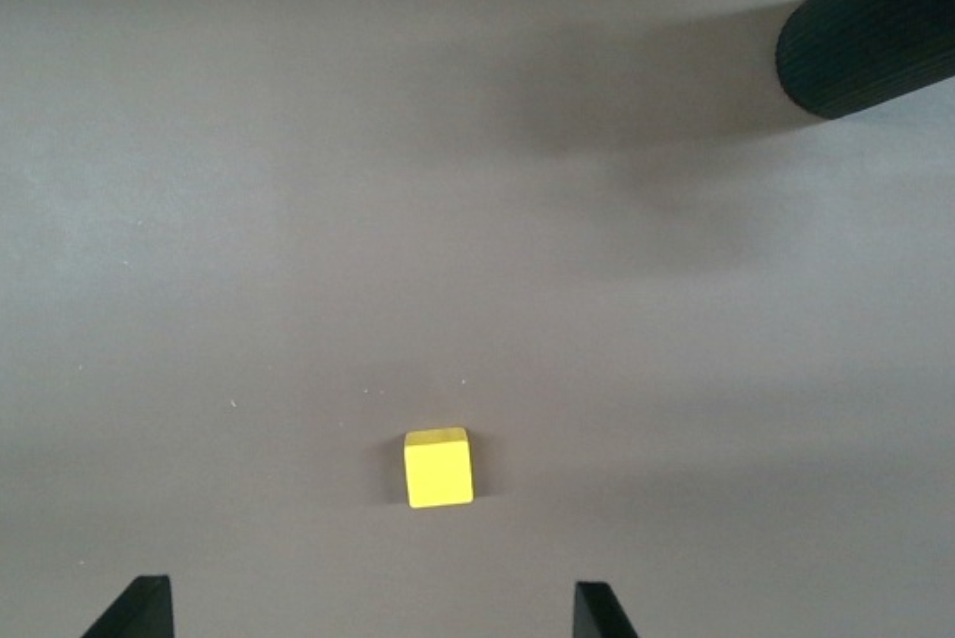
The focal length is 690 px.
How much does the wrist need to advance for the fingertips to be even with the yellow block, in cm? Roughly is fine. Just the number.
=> 35
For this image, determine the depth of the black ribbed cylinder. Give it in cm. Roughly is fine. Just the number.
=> 40
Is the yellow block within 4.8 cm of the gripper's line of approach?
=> no
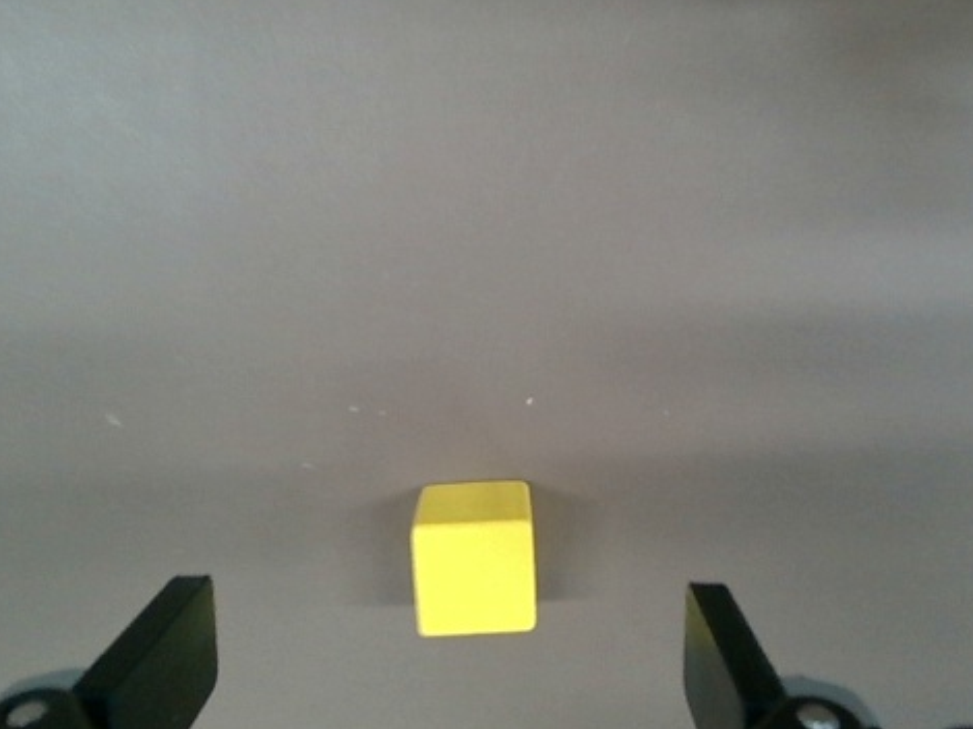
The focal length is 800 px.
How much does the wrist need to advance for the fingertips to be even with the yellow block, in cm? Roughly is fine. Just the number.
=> 16
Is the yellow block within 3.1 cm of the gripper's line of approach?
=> no
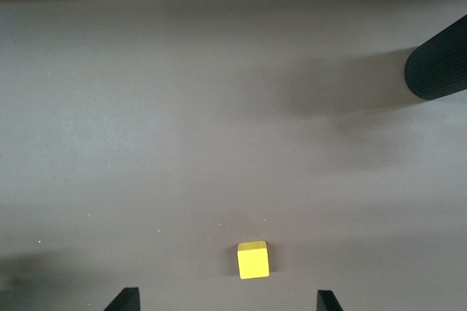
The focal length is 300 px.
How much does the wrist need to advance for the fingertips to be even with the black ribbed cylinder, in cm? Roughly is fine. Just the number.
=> 25
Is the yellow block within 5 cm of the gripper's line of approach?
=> no
